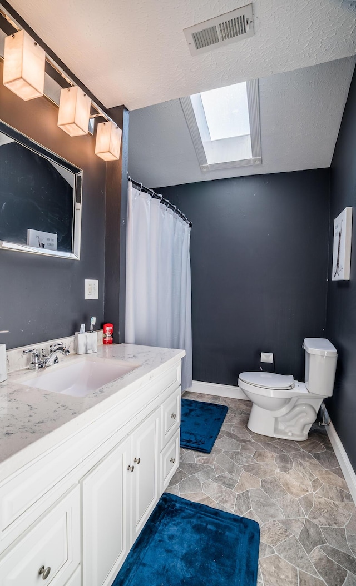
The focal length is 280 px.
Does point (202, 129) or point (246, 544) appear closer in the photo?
point (246, 544)

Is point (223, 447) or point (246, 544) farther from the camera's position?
point (223, 447)

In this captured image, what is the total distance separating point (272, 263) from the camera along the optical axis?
8.91 feet

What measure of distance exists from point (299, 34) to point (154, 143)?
56.0 inches

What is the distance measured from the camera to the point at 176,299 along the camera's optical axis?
261cm

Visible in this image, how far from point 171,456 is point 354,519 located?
0.95m

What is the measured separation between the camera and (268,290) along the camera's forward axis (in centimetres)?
273

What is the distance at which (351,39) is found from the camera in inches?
48.9

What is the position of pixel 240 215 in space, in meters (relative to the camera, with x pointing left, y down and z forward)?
(-0.63, -0.79, 2.82)

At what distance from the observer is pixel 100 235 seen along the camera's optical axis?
69.1 inches

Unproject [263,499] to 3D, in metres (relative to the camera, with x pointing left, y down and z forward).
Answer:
(-0.47, 1.12, 1.51)

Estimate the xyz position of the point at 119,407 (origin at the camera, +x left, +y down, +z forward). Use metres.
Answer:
(0.21, 0.41, 0.99)

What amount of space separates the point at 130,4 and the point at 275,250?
6.86 ft

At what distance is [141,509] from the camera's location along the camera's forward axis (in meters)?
1.18

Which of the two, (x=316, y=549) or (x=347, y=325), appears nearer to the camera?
(x=316, y=549)

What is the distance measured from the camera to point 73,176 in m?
1.50

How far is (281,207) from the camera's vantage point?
268 cm

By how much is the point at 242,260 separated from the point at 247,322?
0.63 meters

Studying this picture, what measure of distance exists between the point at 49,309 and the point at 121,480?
0.83 metres

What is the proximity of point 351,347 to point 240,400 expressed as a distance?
1426mm

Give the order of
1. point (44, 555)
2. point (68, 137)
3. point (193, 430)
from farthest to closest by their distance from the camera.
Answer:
point (193, 430), point (68, 137), point (44, 555)

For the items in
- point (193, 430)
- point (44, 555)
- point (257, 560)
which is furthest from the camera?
point (193, 430)

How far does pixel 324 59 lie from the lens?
4.49 ft
